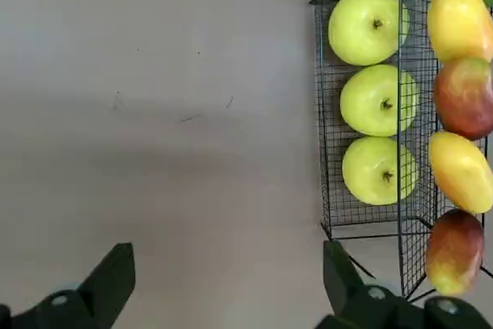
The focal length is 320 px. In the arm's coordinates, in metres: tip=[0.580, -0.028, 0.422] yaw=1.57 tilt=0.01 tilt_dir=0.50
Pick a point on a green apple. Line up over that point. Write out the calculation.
Green apple: pixel (363, 31)
Going straight down, the gripper lands at: (243, 132)
Offset right in the picture ≈ 0.168 m
Offset up in the picture ≈ 0.152 m
Picture right, in the arm's axes = (cos(yaw), sin(yaw)) = (cos(1.57), sin(1.57)) = (0.001, 1.000)
Picture up, in the arm's axes = (-sin(yaw), cos(yaw)) = (-1.000, 0.001)
Move = offset right × picture right + offset up × picture up = 0.168 × (0.001, 1.000) + 0.152 × (-1.000, 0.001) = (-0.152, 0.168) m
New position = tip + move = (0.580, -0.028) + (-0.152, 0.168) = (0.428, 0.140) m
Length of the move = √((-0.152)² + 0.168²) = 0.227 m
Already lined up (within 0.02 m)? 0.227 ≥ 0.02, so no
